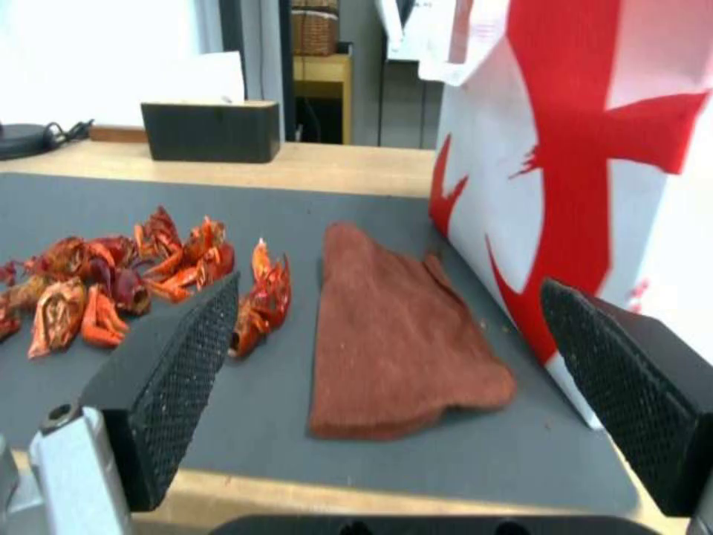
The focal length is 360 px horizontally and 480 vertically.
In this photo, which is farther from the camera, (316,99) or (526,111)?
(316,99)

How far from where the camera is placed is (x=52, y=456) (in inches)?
2.44

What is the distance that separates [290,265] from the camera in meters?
0.39

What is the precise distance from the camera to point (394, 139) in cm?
284.3

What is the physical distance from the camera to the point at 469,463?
216 millimetres

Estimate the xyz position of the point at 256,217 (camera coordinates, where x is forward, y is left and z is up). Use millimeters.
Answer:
(480, 134, 51)

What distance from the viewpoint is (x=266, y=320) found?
288mm

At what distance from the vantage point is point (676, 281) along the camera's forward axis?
20.0cm

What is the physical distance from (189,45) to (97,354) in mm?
763

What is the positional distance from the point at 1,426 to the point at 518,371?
35.0 cm

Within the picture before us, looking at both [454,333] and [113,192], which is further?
[113,192]

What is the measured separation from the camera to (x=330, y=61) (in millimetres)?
2244

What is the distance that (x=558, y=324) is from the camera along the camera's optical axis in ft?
0.37

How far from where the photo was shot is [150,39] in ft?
2.49

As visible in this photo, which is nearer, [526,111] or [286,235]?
[526,111]

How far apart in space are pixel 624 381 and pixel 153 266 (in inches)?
15.15

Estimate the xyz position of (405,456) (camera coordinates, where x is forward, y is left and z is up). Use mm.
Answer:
(218, -29, -86)

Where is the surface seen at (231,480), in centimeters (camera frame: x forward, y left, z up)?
(20.5, 7.2, -9.1)

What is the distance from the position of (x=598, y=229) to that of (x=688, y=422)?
0.18 metres

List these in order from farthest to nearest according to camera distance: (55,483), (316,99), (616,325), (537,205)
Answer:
1. (316,99)
2. (537,205)
3. (616,325)
4. (55,483)

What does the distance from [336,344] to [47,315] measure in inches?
8.83

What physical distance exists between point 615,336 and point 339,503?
0.16m

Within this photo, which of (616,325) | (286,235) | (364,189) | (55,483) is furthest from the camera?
(364,189)
